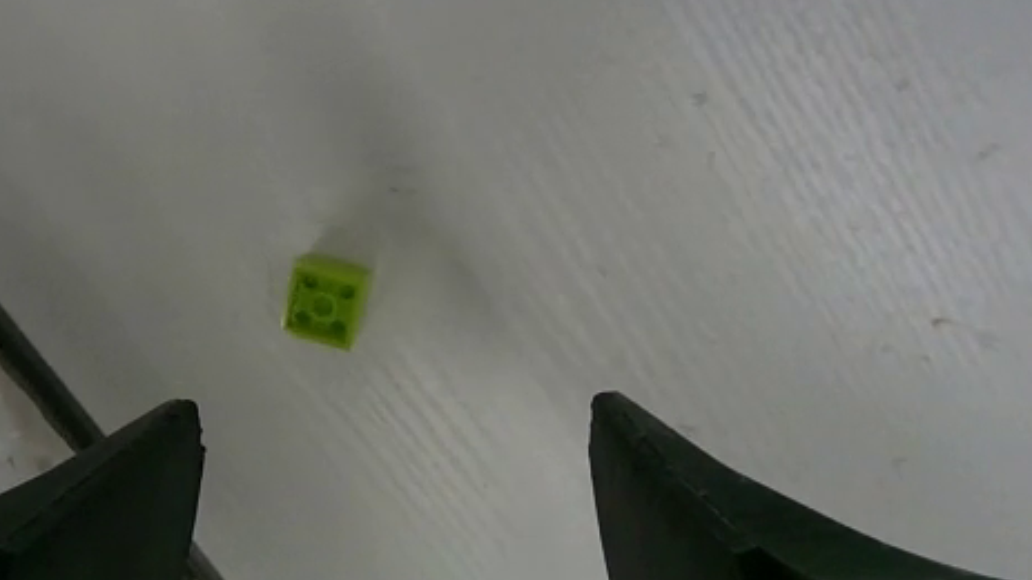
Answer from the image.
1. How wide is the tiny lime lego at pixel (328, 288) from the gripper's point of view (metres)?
0.016m.
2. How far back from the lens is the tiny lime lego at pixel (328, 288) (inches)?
7.4in.
